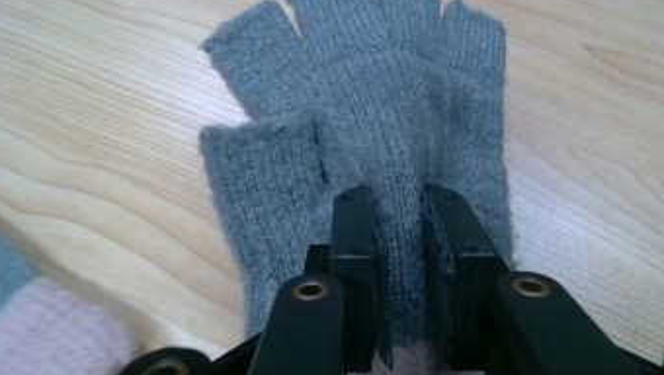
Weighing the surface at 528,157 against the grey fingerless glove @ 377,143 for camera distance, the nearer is the grey fingerless glove @ 377,143.
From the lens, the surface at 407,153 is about 10 cm away.
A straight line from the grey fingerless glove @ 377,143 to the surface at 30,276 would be 15 cm long.
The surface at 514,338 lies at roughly 6 cm from the camera.
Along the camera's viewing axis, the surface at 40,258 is 18 cm out.
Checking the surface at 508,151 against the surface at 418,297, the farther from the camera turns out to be the surface at 508,151.
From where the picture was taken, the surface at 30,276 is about 17 cm away.
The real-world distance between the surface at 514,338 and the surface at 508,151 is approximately 13 cm.
